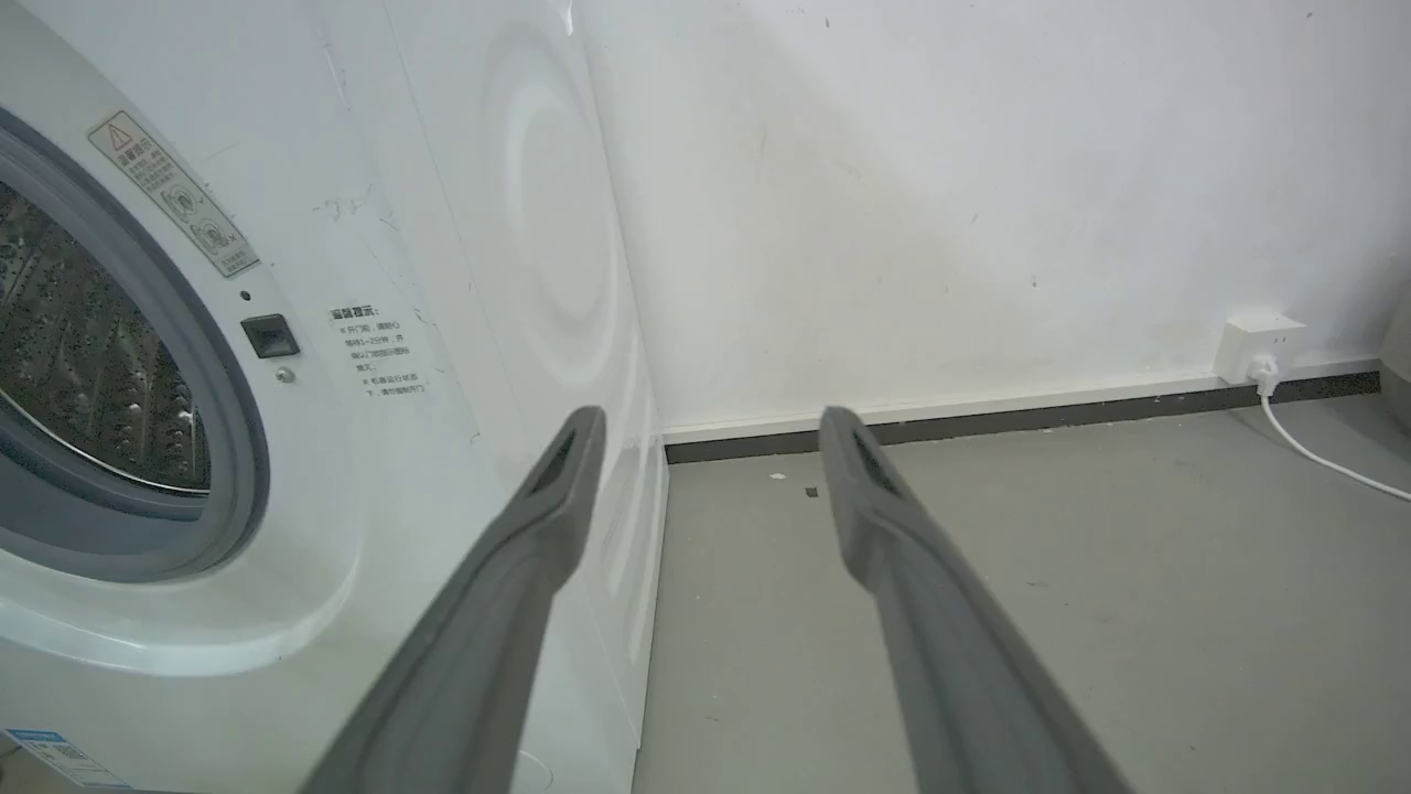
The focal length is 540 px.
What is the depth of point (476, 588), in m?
0.07
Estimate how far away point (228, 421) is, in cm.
30.1
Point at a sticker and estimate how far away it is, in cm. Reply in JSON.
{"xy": [119, 139], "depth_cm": 22.8}
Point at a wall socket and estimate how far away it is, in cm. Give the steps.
Pixel: (1261, 332)
Endpoints: (1221, 337), (1290, 360)
Span in pixels = sqrt((1290 - 1221)**2 + (360 - 337)**2) = 73 px
Physical span ~ 9.7 cm
Distance from the camera = focal length * physical span / span in pixels = 540 * 9.7 / 73 = 71.8 cm
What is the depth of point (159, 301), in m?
0.26
